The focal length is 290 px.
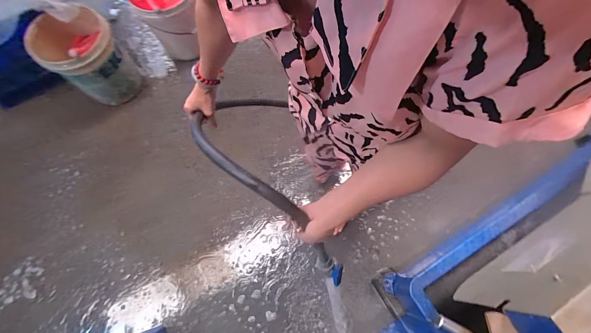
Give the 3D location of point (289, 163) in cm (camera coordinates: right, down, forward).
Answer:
(-2.4, -1.4, 142.5)

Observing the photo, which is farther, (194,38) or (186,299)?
(194,38)

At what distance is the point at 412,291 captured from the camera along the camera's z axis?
0.92 meters

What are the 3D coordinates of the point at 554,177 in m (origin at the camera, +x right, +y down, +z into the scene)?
(0.994, 0.045, 1.054)

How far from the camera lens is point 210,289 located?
1.22 meters

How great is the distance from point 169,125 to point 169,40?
0.46m

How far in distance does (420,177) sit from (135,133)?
5.322ft

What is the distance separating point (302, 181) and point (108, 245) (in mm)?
922

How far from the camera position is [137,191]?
1.49 m

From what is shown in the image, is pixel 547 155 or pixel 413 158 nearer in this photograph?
pixel 413 158

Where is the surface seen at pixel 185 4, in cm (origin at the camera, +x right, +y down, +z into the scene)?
(-52.1, -77.4, 143.9)

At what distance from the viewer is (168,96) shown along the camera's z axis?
5.498 ft

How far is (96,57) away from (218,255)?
0.99 meters

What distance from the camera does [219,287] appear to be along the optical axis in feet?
4.02

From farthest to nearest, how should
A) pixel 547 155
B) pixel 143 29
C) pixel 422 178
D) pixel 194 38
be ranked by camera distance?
1. pixel 143 29
2. pixel 194 38
3. pixel 547 155
4. pixel 422 178

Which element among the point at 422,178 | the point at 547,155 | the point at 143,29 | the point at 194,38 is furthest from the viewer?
the point at 143,29

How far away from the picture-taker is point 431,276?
3.007 feet

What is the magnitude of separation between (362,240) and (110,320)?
1.07 metres

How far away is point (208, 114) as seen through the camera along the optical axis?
688mm

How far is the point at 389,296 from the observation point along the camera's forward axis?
43.47 inches

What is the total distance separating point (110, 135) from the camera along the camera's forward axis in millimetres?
1555

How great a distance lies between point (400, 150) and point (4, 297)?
1.72 metres

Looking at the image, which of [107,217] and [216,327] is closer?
[216,327]
